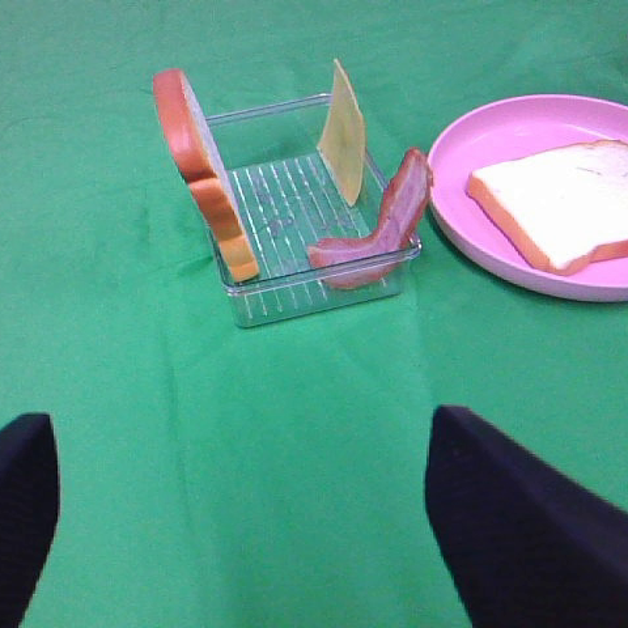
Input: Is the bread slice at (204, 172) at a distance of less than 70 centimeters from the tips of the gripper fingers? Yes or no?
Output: Yes
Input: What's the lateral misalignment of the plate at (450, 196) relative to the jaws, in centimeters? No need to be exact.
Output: right: 17
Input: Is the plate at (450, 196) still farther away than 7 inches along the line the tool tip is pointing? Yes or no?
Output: Yes
